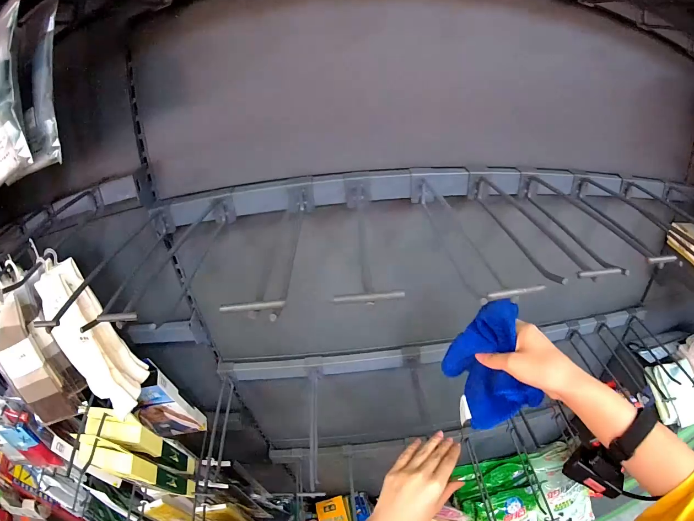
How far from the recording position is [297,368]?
542mm

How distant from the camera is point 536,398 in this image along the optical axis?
12.23 inches

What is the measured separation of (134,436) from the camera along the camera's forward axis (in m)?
0.365

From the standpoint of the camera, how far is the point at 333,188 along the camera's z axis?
37.5 cm

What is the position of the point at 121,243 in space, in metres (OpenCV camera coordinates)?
(-0.314, -0.027, 0.393)

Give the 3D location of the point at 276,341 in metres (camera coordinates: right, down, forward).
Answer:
(-0.114, 0.127, 0.526)

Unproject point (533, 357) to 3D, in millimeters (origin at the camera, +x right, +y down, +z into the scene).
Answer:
(176, 92, 280)

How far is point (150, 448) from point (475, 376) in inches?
18.87

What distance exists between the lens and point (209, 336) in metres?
0.541

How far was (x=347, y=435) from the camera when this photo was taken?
0.694 metres

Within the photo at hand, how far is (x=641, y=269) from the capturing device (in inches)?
20.45

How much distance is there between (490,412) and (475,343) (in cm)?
8.2

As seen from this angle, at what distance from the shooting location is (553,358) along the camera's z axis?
27.0 centimetres

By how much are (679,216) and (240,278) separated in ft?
2.406

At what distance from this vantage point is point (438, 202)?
390mm
